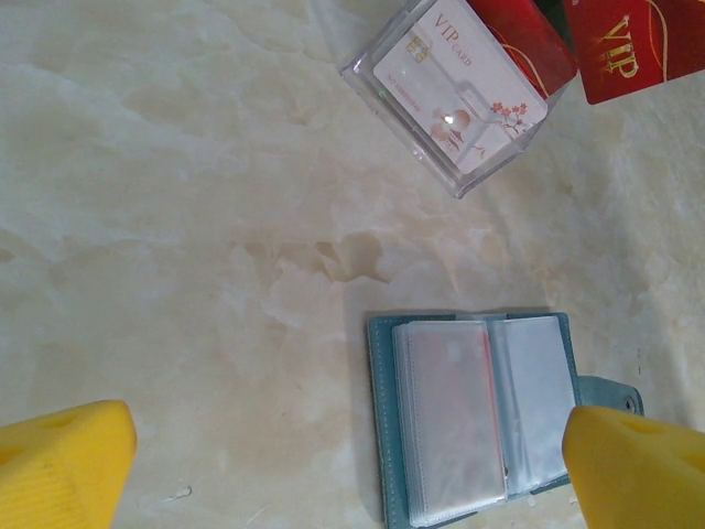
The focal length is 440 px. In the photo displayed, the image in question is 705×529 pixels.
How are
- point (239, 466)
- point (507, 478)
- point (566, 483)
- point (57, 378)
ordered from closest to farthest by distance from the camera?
point (57, 378) → point (239, 466) → point (507, 478) → point (566, 483)

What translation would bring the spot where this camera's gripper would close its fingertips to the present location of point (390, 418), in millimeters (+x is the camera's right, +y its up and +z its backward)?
(21, -38, -114)

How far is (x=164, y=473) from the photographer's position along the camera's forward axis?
16.1 centimetres

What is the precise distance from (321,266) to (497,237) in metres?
0.136

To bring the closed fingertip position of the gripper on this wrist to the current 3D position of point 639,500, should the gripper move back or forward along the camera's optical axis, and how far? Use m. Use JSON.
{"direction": "back", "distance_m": 0.022}

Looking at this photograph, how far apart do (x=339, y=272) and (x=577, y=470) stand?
14.5 cm

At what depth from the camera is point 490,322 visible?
255mm

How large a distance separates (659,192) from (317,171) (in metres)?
0.389

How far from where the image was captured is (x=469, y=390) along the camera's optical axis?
0.230 metres

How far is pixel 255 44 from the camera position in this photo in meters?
0.225

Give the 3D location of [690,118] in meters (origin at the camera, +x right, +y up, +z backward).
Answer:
(0.419, 0.182, -0.521)

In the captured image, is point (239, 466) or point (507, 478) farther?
point (507, 478)

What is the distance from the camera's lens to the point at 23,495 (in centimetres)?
6.4

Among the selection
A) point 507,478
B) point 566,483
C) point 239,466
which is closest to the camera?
point 239,466

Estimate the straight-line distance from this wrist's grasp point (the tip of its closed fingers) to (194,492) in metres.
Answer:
0.105

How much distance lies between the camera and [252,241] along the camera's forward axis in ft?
0.654

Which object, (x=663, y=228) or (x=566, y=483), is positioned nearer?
(x=566, y=483)

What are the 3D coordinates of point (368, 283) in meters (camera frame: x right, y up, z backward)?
(0.012, -0.008, -0.227)

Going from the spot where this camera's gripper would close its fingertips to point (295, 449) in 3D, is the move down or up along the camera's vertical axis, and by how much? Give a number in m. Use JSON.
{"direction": "down", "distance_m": 0.044}

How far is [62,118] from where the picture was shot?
0.170 meters

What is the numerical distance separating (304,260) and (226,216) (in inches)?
1.65

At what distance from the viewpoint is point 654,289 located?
382mm

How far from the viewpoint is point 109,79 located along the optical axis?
183 mm

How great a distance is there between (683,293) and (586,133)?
0.181 metres

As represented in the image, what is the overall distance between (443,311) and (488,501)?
0.100 meters

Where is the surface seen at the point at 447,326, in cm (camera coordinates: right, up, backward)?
(5.4, -3.1, -23.0)

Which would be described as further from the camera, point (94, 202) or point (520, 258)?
point (520, 258)
